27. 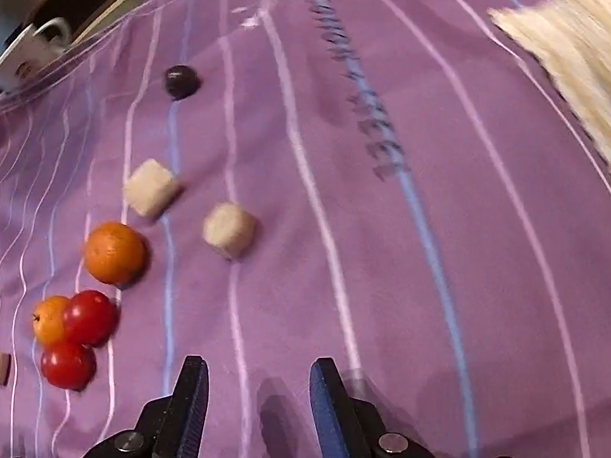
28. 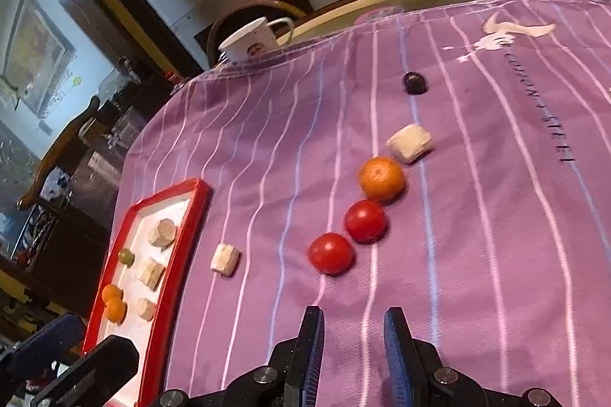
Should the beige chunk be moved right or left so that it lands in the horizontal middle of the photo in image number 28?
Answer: left
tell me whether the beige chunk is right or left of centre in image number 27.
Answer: left
